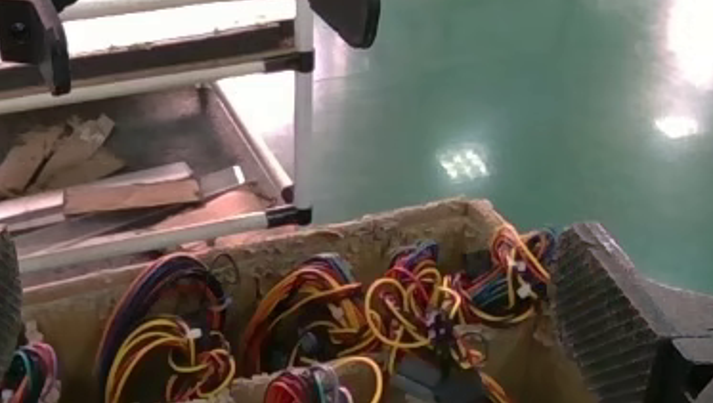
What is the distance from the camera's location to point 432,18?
3.33 m

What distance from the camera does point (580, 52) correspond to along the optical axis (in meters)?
3.12

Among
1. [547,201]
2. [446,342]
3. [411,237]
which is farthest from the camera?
[547,201]

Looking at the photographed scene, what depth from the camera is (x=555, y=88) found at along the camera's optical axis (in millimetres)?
2857

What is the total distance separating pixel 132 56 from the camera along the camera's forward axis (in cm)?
108.3

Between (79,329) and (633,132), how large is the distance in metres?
2.39

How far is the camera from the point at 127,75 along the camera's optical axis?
1.08 metres

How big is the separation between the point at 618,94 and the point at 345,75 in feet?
2.89

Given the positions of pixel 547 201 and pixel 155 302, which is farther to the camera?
pixel 547 201

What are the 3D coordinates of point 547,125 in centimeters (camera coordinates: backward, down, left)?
(-265.2, -23.3, -56.7)

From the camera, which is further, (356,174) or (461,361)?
(356,174)

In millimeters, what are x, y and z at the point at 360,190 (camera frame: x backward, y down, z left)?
(-2312, -31, -2)

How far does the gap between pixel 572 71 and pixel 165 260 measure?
2689mm

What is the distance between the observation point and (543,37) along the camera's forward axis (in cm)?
322.1

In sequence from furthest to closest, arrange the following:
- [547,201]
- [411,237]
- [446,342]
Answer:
[547,201]
[411,237]
[446,342]

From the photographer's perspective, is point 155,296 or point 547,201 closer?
point 155,296

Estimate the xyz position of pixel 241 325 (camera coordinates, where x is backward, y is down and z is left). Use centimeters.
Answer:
(-49.6, 7.4, 7.0)

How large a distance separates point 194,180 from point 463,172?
42.14 inches

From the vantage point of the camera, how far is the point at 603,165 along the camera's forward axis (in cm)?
246.2

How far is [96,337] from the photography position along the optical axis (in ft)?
1.50

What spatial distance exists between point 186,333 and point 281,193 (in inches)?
37.41

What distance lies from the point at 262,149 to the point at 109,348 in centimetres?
104.7

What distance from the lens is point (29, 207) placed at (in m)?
1.39
